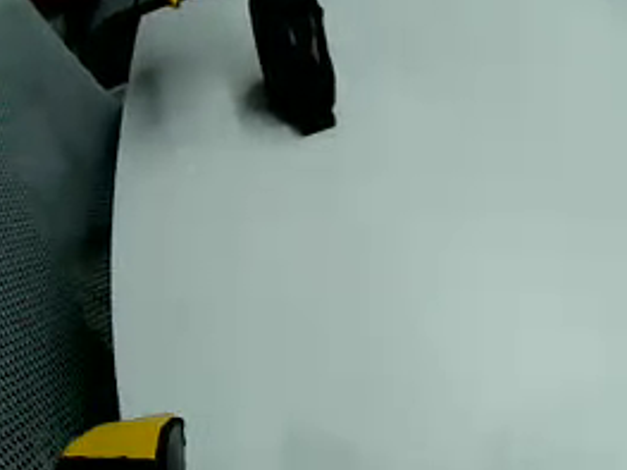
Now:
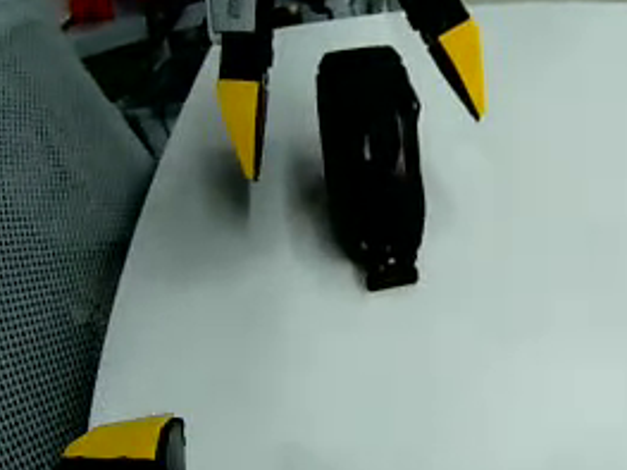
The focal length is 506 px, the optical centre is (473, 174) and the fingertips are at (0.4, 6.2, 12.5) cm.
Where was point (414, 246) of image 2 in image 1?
[330, 99]
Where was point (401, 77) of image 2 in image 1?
out of view
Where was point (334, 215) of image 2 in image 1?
[270, 92]
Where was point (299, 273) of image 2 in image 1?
[244, 153]
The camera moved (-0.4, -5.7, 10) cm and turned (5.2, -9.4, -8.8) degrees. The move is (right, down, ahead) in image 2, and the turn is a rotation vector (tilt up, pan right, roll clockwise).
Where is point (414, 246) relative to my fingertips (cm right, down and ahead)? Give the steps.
Match in image 1: (330, 99)
Lens distortion: small
Without the rotation = (330, 99) rotated by (-5.2, 9.4, 8.8) degrees = (426, 133)
Shift in y = 133 - 246 = -113 px
Pixels from centre = 133 - 174 = -41 px
Depth = (focal length * move down - pixels from centre * move ahead) / shift = (506 * (-5.7) - (-41) * 10) / (-113) = (-2884.2 - (-410)) / (-113) = -2474.2 / (-113) = 21.9 cm
Right of the camera = (x - centre x) * depth / focal length = (414 - 473) * 21.9 / 506 = -2.6 cm
Down from the camera = (y - centre y) * depth / focal length = (246 - 174) * 21.9 / 506 = 3.1 cm
From the fingertips = (right, down, depth) - fingertips = (-2.6, 3.1, 21.9) - (0.4, 6.2, 12.5) = (-3.0, -3.1, 9.4) cm
Would closing now pinch that exact spot? no
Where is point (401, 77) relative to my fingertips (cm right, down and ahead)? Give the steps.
Match in image 1: out of view, so can't triangulate
Depth by eye: about 24.1 cm
Right of the camera = (x - centre x) * depth / focal length = (401 - 473) * 24.1 / 506 = -3.4 cm
Down from the camera = (y - centre y) * depth / focal length = (77 - 174) * 24.1 / 506 = -4.6 cm
From the fingertips = (right, down, depth) - fingertips = (-3.4, -4.6, 24.1) - (0.4, 6.2, 12.5) = (-3.8, -10.8, 11.6) cm
Would closing now pinch that exact spot? no
